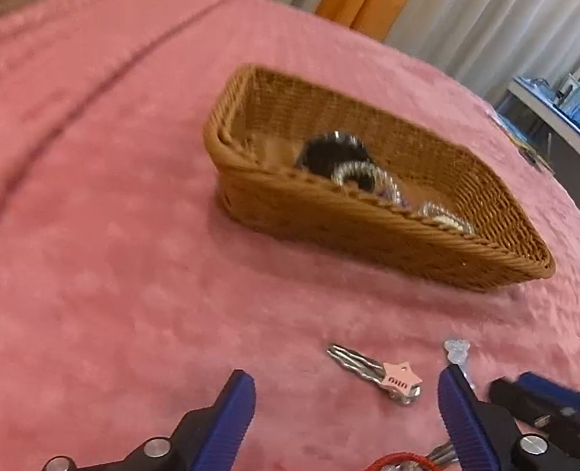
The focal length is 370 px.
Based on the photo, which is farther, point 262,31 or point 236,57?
point 262,31

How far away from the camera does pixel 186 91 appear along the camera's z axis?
35.3cm

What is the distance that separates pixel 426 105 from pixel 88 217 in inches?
27.94

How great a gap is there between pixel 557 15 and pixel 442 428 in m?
2.537

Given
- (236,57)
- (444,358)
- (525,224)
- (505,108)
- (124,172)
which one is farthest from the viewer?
(505,108)

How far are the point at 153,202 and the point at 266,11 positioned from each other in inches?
36.23

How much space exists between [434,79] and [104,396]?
4.106ft

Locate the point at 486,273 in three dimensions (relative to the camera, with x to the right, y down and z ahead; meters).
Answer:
(0.150, 0.027, 0.250)

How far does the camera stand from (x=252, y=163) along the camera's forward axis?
0.185 m

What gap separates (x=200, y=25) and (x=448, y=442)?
0.700 metres

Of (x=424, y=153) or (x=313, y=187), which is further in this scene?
(x=424, y=153)

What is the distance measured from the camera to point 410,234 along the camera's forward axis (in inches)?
8.11

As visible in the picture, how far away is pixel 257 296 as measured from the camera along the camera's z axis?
20.0 centimetres

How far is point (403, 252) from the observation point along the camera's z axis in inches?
9.57

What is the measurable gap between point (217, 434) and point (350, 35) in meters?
1.269

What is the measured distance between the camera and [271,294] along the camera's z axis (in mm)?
204

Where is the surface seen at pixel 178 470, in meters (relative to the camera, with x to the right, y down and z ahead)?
(-0.028, 0.052, 0.068)

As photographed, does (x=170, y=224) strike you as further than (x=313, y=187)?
Yes

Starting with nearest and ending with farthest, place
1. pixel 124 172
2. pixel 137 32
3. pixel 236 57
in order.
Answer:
pixel 124 172 → pixel 137 32 → pixel 236 57

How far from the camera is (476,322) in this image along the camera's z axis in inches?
9.87

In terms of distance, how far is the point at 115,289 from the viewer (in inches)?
6.67

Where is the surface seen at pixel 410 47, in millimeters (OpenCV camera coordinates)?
(636, -1101, 1813)

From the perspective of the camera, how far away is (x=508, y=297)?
0.292m
